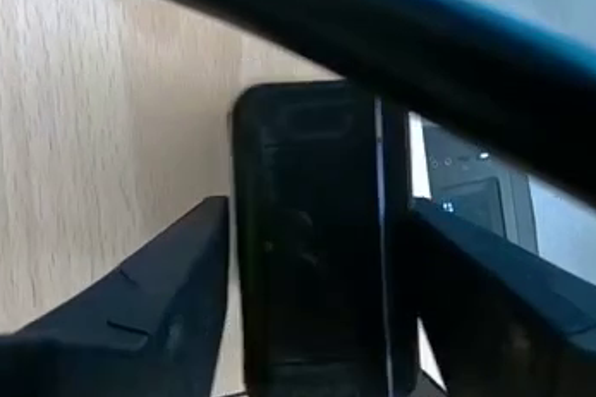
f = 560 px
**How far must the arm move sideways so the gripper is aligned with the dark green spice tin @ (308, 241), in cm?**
0.4 centimetres to the left

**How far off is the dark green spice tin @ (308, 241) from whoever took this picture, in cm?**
9.2 centimetres

